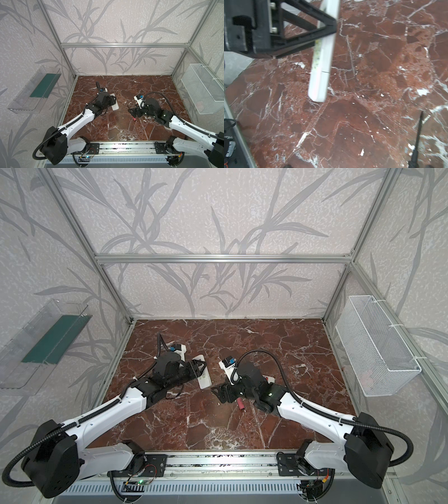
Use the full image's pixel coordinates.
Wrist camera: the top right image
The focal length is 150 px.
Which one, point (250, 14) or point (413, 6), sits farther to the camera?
point (413, 6)

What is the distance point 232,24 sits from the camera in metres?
0.136

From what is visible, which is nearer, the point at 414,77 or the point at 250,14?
the point at 250,14

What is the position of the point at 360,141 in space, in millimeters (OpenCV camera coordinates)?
(48, 104, 278)

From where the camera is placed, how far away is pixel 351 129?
0.973 ft

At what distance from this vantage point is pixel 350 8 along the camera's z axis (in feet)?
1.608

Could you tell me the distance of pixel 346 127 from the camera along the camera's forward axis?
30.4cm

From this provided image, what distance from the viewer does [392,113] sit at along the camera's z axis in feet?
0.894

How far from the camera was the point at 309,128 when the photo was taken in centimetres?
34.5

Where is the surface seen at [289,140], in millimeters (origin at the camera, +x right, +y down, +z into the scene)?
(-104, 121, 354)

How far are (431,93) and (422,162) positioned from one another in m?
0.117

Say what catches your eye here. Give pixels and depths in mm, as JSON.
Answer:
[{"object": "screwdriver", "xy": [413, 164], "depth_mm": 210}, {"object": "marble table", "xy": [378, 47], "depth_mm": 363}]

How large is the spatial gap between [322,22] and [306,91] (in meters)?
0.234

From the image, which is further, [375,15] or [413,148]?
[375,15]

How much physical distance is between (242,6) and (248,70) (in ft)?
1.624

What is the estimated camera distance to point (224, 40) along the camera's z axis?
0.160 metres

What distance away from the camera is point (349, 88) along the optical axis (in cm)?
34.4

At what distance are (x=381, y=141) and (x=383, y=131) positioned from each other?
1.8 cm
